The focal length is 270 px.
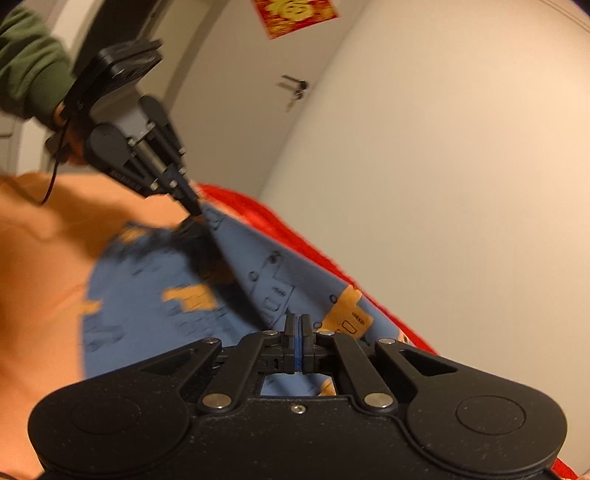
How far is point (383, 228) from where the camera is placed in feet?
4.24

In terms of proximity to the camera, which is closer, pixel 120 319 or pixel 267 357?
pixel 267 357

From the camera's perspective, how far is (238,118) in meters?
1.39

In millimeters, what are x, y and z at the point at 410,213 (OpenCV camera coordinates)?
(522, -203, 1211)

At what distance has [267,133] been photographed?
56.58 inches

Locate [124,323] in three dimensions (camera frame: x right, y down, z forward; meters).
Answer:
(-0.155, 0.059, 0.204)

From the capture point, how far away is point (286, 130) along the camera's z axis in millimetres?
1473

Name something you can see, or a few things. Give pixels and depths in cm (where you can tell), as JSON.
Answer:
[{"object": "pants", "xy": [147, 280], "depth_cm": 25.8}, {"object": "green sleeve", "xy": [26, 62]}]

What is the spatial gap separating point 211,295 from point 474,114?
132.0 cm

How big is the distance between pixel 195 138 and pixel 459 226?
149.7 cm

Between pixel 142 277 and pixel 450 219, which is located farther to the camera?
pixel 450 219

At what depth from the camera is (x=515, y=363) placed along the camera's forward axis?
0.99 metres

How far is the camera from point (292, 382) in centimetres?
25.3

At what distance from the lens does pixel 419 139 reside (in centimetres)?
112.5

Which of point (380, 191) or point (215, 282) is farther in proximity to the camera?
point (380, 191)

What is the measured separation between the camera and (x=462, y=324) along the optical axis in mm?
1136

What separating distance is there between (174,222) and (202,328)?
0.23 m

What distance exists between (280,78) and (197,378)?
1.62 metres
